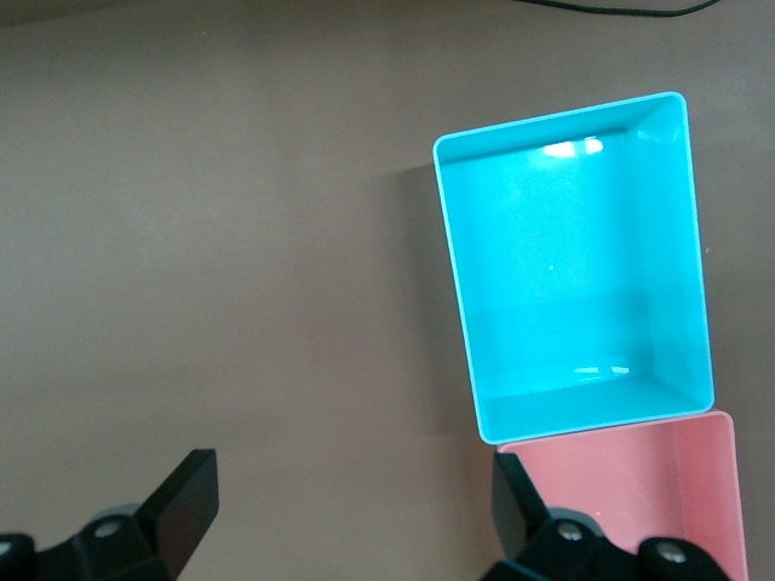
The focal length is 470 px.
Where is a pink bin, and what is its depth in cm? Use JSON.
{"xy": [652, 478], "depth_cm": 58.3}
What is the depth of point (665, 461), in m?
0.579
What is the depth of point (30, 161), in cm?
57.3
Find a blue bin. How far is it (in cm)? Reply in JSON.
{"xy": [569, 206], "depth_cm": 54.7}
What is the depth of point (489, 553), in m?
0.612
